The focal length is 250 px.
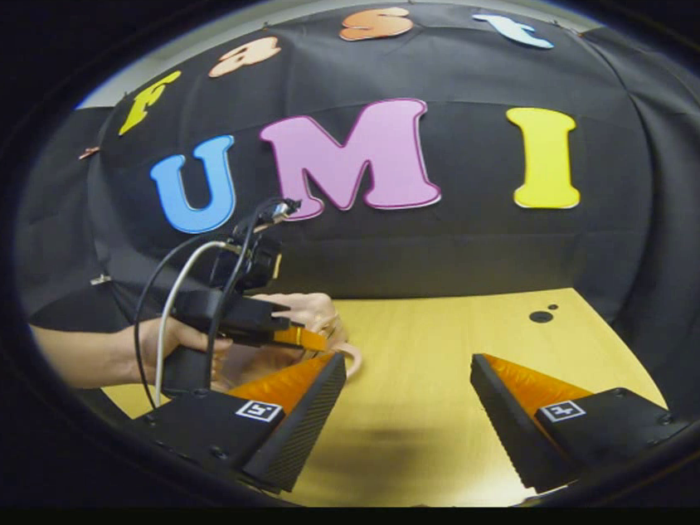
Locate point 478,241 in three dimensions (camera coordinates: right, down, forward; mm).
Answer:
(262, -52, 472)

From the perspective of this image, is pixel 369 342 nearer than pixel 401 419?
No

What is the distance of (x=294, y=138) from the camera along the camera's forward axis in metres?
0.45

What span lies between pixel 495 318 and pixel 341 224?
0.40 meters

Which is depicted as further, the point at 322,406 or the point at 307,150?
the point at 307,150

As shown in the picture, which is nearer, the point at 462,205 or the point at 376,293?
the point at 462,205

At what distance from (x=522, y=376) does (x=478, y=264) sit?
45.9 centimetres

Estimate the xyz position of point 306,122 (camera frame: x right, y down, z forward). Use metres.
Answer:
(-0.108, -0.323, 0.427)

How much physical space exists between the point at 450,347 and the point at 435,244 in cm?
24.0

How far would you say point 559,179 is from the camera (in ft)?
1.13

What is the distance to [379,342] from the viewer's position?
19.13 inches

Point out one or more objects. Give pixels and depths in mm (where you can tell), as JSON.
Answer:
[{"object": "forearm", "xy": [94, 357]}, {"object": "table", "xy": [435, 328], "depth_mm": 486}]

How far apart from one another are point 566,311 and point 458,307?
0.887 feet

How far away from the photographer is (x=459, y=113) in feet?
1.14

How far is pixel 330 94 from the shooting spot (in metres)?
0.39

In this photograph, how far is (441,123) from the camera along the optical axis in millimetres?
368

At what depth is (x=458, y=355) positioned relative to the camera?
0.39 metres

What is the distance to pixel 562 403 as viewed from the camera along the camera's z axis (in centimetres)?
5.0
